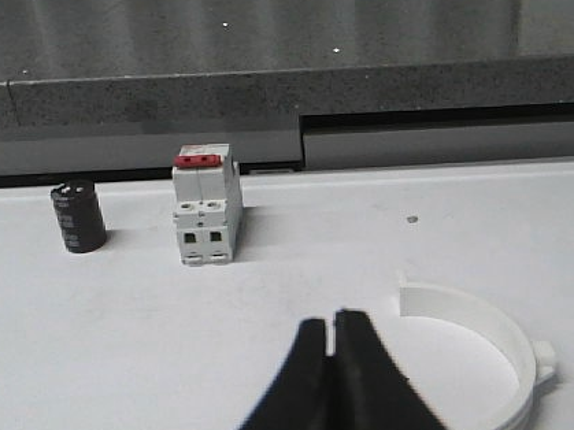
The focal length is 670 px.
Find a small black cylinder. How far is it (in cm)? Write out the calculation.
Pixel: (76, 201)
Edges: (70, 181), (88, 251)
Span in the image = √((88 - 70)² + (251 - 181)²) = 72 px
Actual span ≈ 5.3 cm
Distance from the camera = focal length · actual span / span in the image = 670 · 5.3 / 72 = 49.3 cm
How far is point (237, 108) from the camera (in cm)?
54.4
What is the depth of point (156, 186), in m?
0.584
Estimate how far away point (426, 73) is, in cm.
52.8
